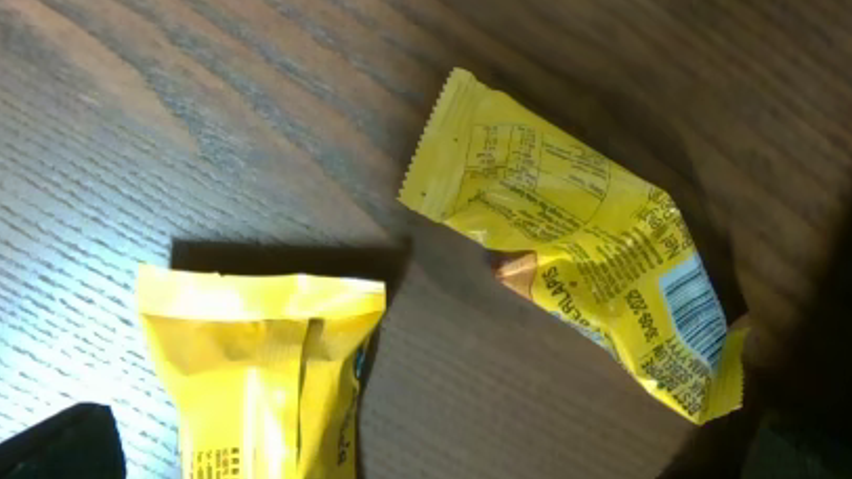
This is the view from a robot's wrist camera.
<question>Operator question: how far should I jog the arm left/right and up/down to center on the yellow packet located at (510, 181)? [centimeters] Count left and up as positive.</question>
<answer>-2.0, 0.5</answer>
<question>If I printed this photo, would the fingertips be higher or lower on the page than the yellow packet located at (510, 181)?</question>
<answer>lower</answer>
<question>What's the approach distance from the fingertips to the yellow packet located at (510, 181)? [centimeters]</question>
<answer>7.7</answer>
